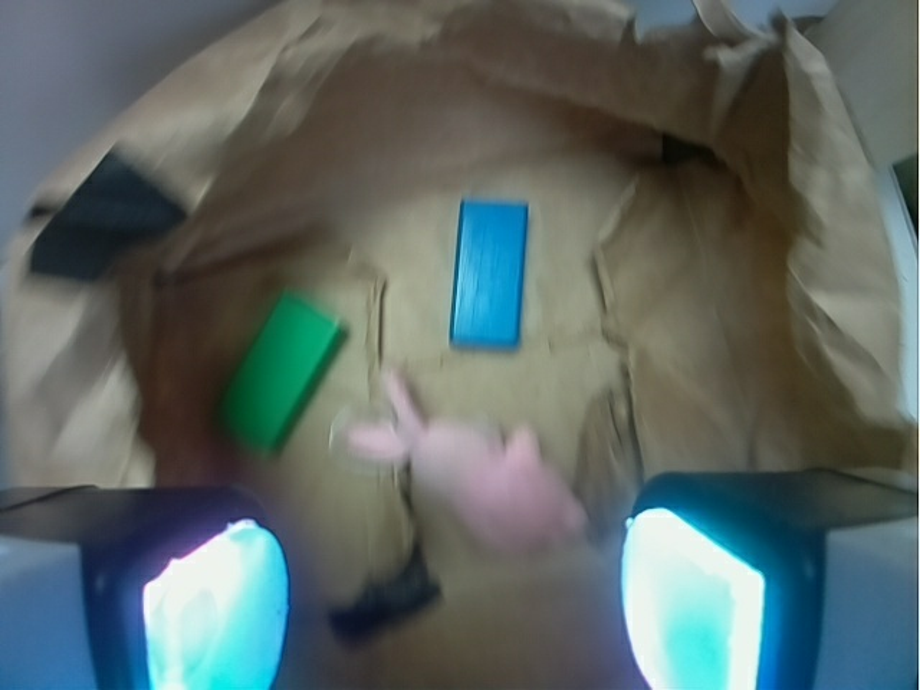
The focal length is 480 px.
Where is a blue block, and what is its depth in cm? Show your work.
Position in the image: (489, 272)
Endpoints: (484, 350), (493, 202)
Span in pixels = sqrt((493 - 484)^2 + (350 - 202)^2) = 148 px
Physical span ≈ 6.4 cm
Distance = focal length * physical span / span in pixels = 480 * 6.4 / 148 = 20.8 cm
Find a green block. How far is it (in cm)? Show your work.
Position in the image: (281, 370)
Endpoints: (239, 442), (318, 309)
Span in pixels = sqrt((318 - 239)^2 + (442 - 309)^2) = 155 px
Physical span ≈ 6.8 cm
Distance = focal length * physical span / span in pixels = 480 * 6.8 / 155 = 21.1 cm
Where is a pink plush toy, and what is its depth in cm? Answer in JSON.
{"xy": [483, 466], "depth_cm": 18.2}
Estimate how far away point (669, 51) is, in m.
0.123
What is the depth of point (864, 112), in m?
0.191
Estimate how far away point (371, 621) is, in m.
0.204
